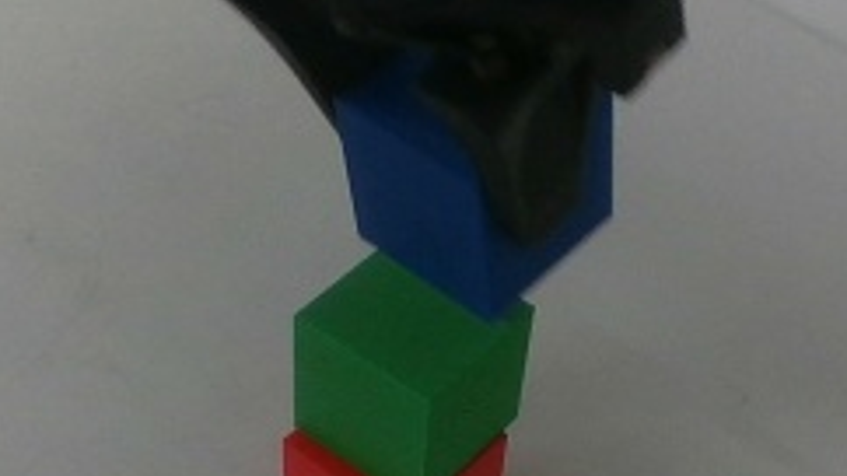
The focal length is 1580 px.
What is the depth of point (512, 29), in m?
0.32
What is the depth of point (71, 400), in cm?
54.7
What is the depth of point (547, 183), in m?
0.35
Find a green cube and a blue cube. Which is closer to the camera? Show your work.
Green cube: at (407, 365), depth ≈ 42.4 cm
Blue cube: at (414, 183), depth ≈ 37.3 cm
Depths: 37.3 < 42.4
Answer: blue cube
